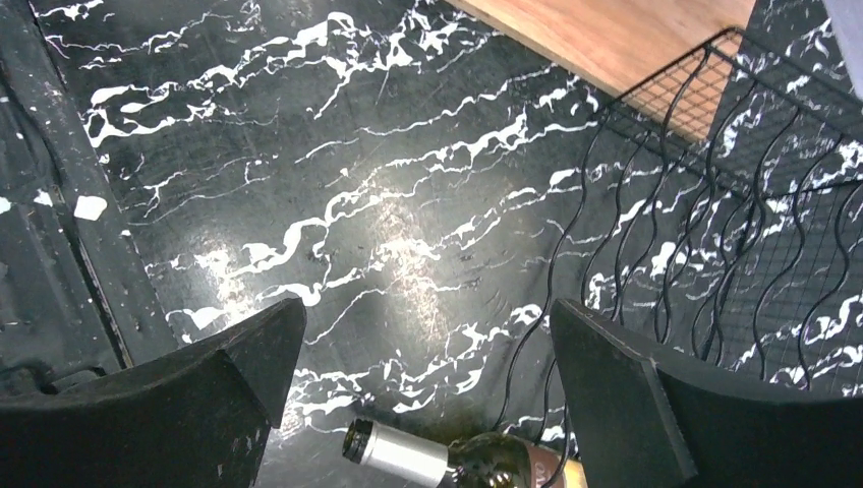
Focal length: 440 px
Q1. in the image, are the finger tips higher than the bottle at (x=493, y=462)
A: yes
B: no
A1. A: yes

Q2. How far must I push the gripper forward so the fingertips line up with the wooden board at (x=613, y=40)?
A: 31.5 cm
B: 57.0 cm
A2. A: 31.5 cm

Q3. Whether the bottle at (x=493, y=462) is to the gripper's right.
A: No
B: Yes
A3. B: Yes

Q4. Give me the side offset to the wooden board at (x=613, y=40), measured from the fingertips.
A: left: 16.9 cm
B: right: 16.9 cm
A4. B: right: 16.9 cm

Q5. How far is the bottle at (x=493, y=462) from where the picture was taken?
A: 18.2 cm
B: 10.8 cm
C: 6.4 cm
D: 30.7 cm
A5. D: 30.7 cm

